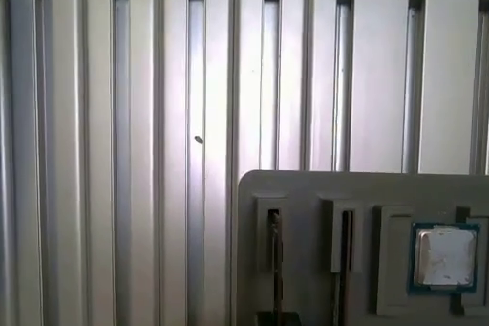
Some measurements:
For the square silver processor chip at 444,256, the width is 3.3 cm.
